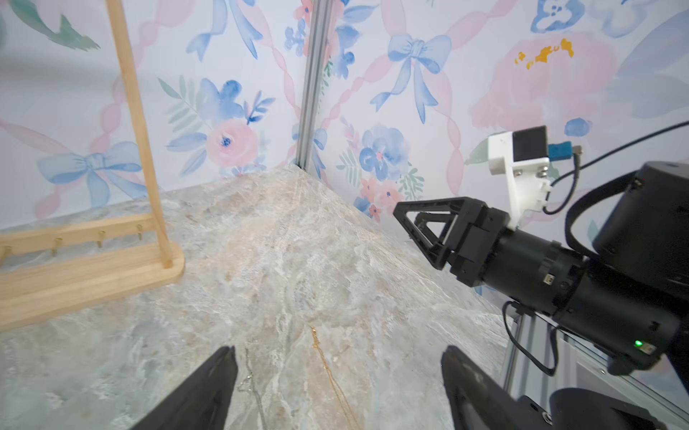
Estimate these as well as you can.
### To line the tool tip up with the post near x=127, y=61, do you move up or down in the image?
Up.

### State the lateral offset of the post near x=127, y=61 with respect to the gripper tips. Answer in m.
Left 0.217 m.

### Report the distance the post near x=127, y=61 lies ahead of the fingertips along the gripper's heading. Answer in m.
0.227 m.

